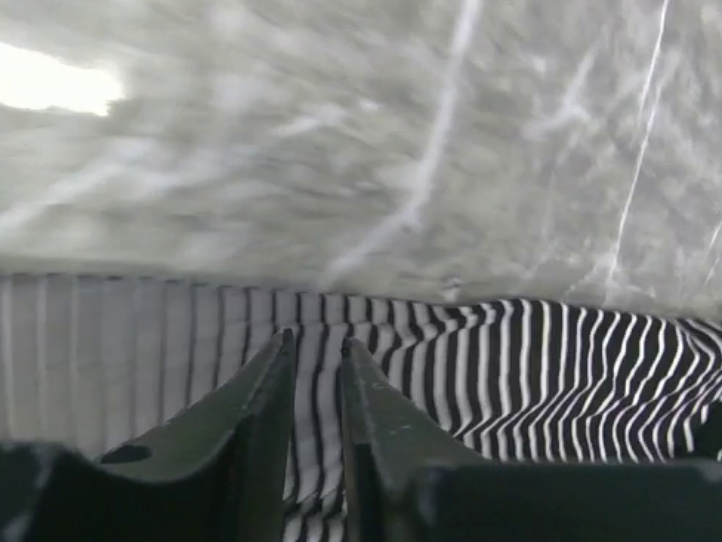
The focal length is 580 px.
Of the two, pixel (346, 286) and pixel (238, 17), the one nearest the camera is pixel (238, 17).
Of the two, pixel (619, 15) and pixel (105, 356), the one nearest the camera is pixel (105, 356).
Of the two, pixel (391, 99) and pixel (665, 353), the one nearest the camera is pixel (391, 99).
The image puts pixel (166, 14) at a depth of 7.5 inches.
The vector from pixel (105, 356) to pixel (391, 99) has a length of 5.7 inches.
